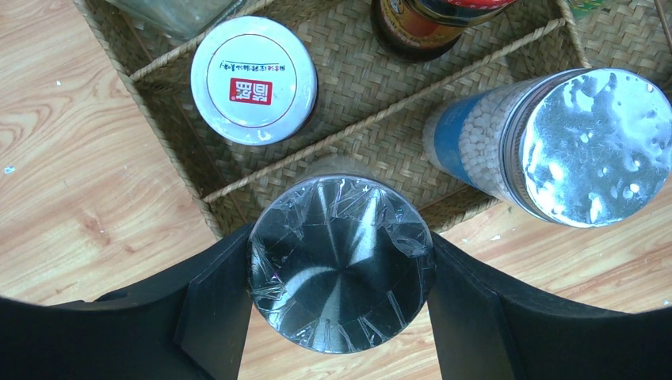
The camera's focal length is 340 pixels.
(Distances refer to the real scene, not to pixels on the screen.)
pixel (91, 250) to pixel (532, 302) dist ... 33 centimeters.
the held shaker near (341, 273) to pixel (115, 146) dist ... 24 centimeters.
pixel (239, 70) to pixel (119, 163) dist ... 17 centimeters.
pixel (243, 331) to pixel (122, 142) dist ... 22 centimeters.
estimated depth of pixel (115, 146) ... 27 centimeters.
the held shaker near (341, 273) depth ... 12 centimeters.
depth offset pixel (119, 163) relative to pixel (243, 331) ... 15 centimeters.
